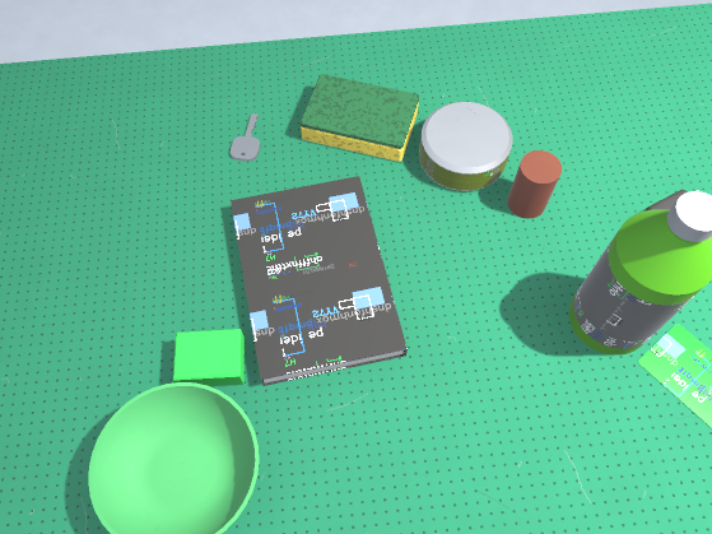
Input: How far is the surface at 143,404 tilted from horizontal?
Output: roughly 62°
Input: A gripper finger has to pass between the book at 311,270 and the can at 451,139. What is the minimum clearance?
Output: roughly 6.3 centimetres
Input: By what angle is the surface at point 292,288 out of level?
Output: roughly 0°
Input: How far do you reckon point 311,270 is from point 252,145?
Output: roughly 16.2 centimetres
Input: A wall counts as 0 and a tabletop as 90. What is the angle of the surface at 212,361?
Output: roughly 90°
